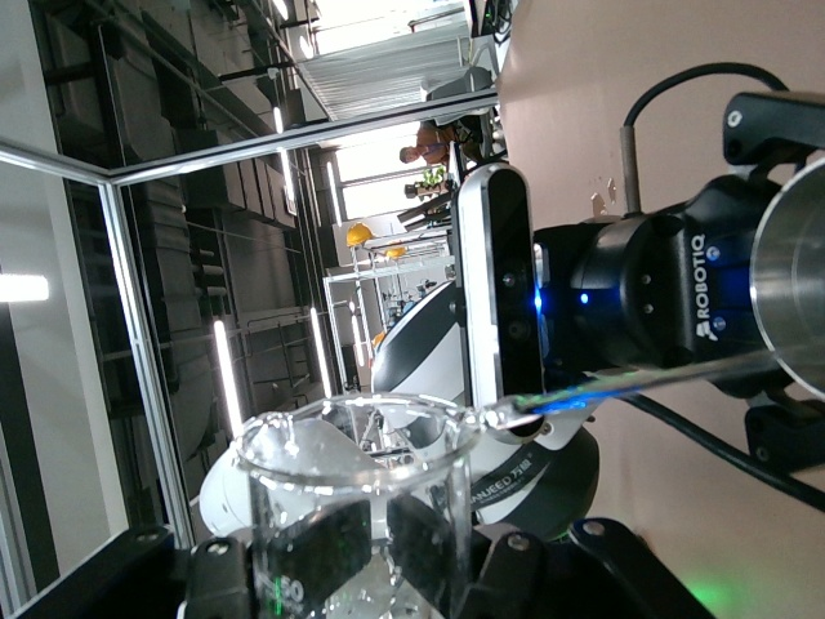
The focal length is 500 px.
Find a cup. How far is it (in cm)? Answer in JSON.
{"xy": [359, 477], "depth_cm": 9.8}
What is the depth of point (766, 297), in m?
0.137
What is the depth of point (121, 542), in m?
0.100
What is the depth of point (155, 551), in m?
0.099
